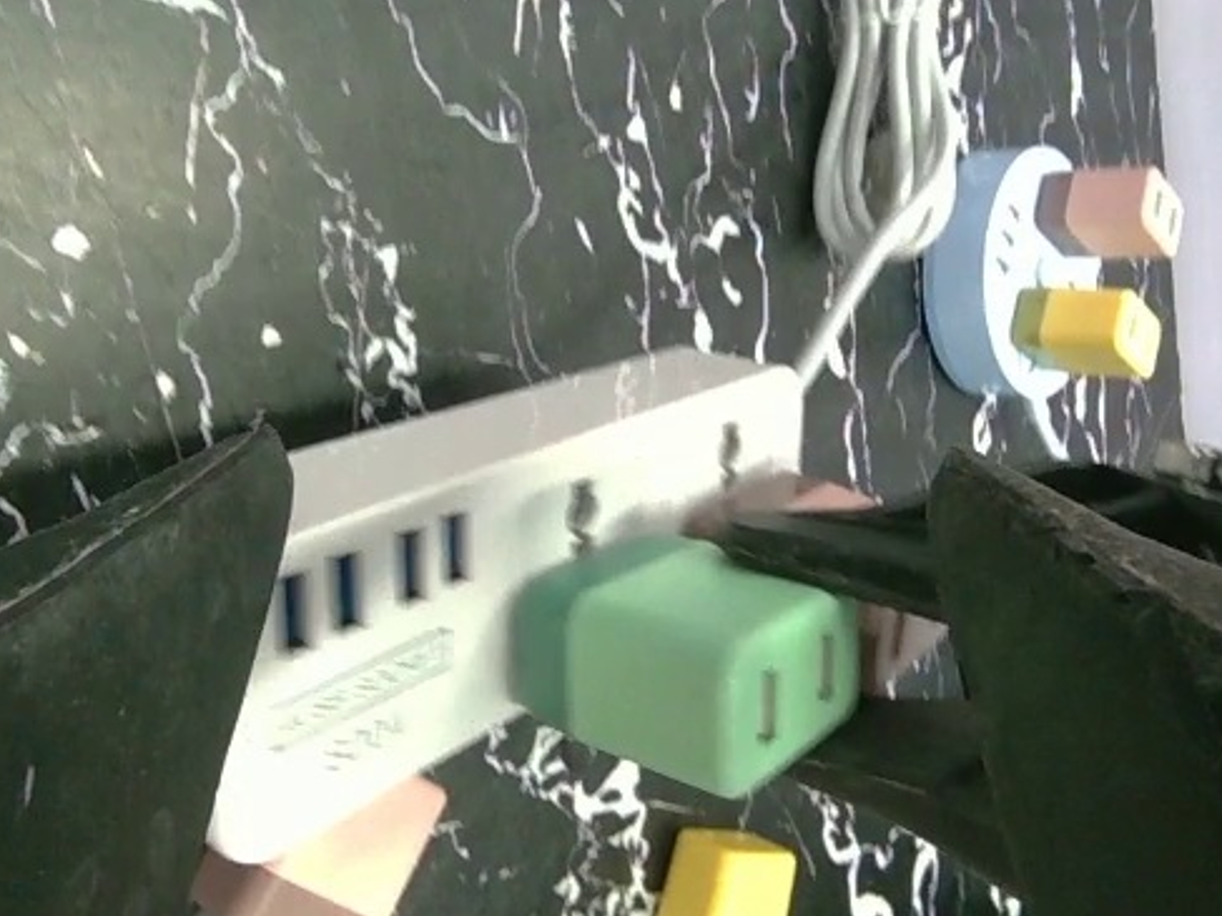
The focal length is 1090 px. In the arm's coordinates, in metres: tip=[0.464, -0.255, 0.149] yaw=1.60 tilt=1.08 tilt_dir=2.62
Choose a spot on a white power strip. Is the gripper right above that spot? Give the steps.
White power strip: pixel (452, 500)
Where the gripper would land: (370, 424)
Gap right in the picture ≈ 0.002 m
Gap up in the picture ≈ -0.010 m
Picture right, in the arm's axes = (cos(yaw), sin(yaw)) = (cos(1.60), sin(1.60)) = (-0.029, 1.000)
Picture up, in the arm's axes = (-sin(yaw), cos(yaw)) = (-1.000, -0.029)
Move = gap right × picture right + gap up × picture up = 0.002 × (-0.029, 1.000) + (-0.010) × (-1.000, -0.029) = (0.010, 0.002) m
Goal = tip + move = (0.464, -0.255) + (0.010, 0.002) = (0.474, -0.253) m
Distance to move = √(0.010² + 0.002²) = 0.010 m
Lined up (within 0.02 m)? 0.010 < 0.02, so yes
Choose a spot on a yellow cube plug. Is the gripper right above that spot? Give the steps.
Yellow cube plug: pixel (1090, 332)
Where the gripper would land: (370, 424)
Gap right in the picture ≈ 0.332 m
Gap up in the picture ≈ 0.009 m
Picture right, in the arm's axes = (cos(yaw), sin(yaw)) = (cos(1.60), sin(1.60)) = (-0.029, 1.000)
Picture up, in the arm's axes = (-sin(yaw), cos(yaw)) = (-1.000, -0.029)
Move = gap right × picture right + gap up × picture up = 0.332 × (-0.029, 1.000) + 0.009 × (-1.000, -0.029) = (-0.019, 0.332) m
Goal = tip + move = (0.464, -0.255) + (-0.019, 0.332) = (0.445, 0.077) m
Distance to move = √((-0.019)² + 0.332²) = 0.333 m
Lined up (within 0.02 m)? 0.333 ≥ 0.02, so no
